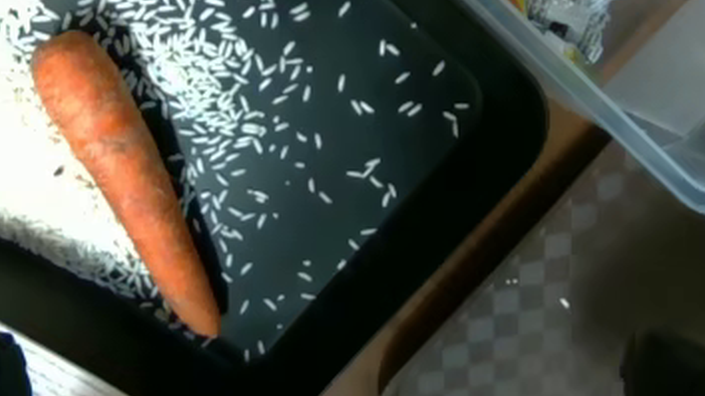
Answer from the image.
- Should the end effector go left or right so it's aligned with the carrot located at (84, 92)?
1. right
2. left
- 2.
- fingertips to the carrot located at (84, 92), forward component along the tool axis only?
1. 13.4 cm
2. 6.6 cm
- 1.
